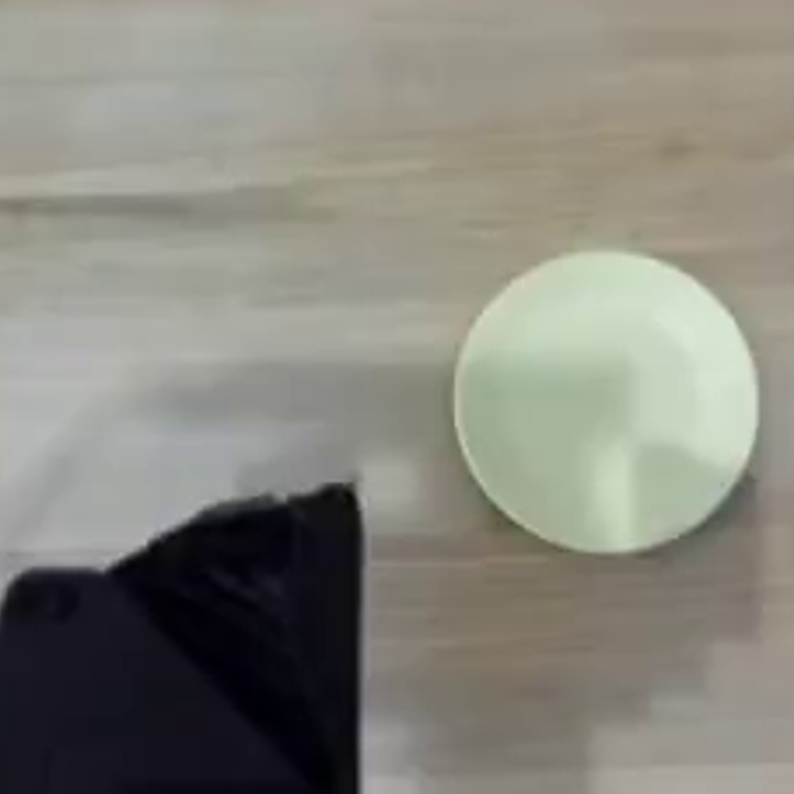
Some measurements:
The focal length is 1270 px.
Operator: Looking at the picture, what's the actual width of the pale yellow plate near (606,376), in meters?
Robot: The pale yellow plate near (606,376): about 0.114 m.
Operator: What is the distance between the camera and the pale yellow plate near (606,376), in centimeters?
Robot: 48.8 cm.
